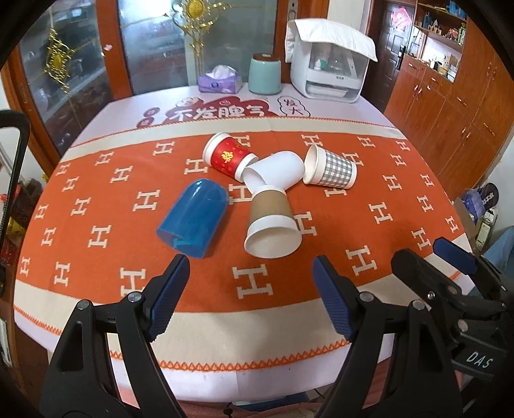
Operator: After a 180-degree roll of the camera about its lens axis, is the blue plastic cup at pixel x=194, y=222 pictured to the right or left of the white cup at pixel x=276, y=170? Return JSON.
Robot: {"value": "right"}
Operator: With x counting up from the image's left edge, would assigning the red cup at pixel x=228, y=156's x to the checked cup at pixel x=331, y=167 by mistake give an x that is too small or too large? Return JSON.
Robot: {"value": "too small"}
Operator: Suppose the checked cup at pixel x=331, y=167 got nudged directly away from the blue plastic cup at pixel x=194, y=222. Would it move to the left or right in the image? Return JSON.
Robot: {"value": "right"}
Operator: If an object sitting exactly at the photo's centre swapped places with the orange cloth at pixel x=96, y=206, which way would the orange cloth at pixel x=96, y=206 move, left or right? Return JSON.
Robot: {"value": "right"}
